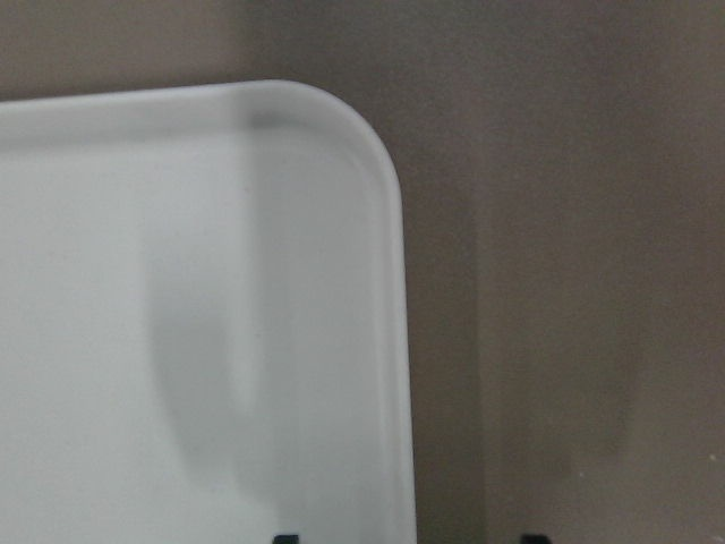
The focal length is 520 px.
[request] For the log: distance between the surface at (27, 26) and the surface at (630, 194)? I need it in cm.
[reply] It's about 18.0 cm.
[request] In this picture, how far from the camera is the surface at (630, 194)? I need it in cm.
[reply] Depth: 14.5 cm.
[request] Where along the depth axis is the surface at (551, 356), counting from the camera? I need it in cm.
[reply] I'd say 15.0 cm.
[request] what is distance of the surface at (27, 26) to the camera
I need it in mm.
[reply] Somewhere near 153 mm.
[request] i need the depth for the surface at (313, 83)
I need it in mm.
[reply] Roughly 149 mm.
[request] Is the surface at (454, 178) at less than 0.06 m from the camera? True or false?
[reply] False.
